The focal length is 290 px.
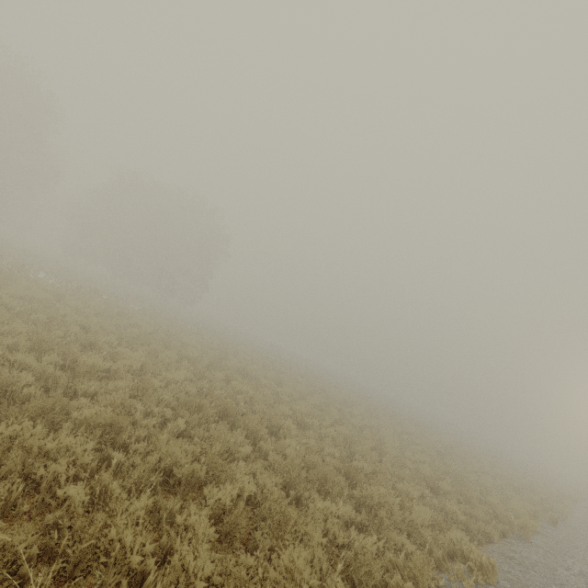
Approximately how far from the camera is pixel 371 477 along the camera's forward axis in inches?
331

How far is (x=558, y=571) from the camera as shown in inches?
277

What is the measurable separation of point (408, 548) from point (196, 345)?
14739 millimetres

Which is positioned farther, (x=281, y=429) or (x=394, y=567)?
(x=281, y=429)

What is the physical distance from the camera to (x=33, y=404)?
14.3 feet

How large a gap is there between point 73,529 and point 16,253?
2992 centimetres

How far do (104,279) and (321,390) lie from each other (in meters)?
31.8

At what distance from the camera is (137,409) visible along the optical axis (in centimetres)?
658

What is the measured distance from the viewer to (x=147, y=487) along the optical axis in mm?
4457

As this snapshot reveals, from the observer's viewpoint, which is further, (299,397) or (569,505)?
(569,505)

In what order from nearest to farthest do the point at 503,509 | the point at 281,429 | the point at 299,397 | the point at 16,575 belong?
the point at 16,575
the point at 281,429
the point at 503,509
the point at 299,397

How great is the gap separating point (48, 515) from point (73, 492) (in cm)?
27

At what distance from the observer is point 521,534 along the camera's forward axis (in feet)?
28.0

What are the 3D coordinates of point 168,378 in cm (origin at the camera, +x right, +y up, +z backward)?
(-397, -266, -930)

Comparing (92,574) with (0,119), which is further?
(0,119)

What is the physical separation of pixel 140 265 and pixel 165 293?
17.3 feet

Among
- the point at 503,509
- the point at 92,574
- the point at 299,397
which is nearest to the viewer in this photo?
the point at 92,574

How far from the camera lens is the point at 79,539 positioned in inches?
123

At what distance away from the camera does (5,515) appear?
10.7ft

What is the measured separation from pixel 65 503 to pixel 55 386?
354cm
